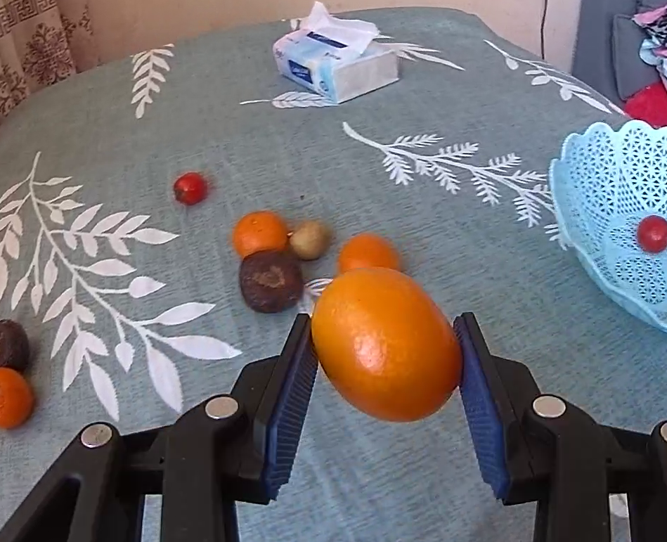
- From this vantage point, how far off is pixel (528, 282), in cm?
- 26.5 centimetres
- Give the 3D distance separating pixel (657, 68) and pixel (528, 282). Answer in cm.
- 146.2 centimetres
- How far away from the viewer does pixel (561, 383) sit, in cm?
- 21.2 centimetres
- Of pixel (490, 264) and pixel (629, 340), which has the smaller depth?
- pixel (629, 340)
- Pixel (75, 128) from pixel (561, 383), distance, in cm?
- 56.4 centimetres
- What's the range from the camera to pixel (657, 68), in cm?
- 107.6 centimetres
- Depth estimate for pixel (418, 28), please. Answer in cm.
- 55.6 centimetres
